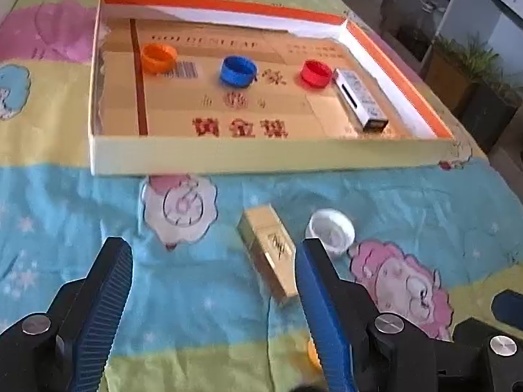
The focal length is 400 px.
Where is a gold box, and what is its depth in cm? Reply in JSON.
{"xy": [268, 244], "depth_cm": 21.6}
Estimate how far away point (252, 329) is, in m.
0.191
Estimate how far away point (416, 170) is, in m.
0.316
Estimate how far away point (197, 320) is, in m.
0.190
